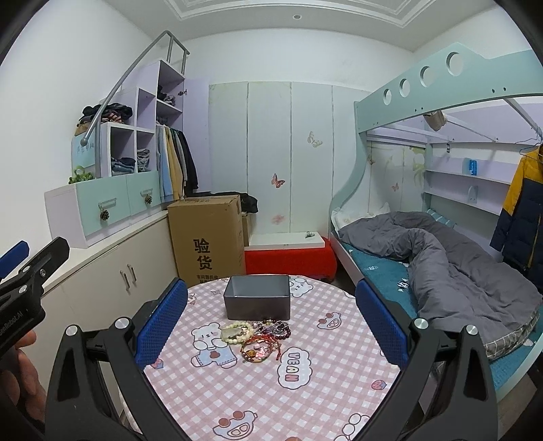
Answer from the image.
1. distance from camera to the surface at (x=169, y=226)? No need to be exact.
1.3 metres.
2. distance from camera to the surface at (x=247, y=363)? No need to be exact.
0.3 metres.
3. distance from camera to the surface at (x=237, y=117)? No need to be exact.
1.7 metres.
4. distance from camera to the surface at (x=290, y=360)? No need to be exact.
0.3 metres.
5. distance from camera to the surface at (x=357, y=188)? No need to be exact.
1.9 metres.
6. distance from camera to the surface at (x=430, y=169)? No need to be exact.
1.7 metres.
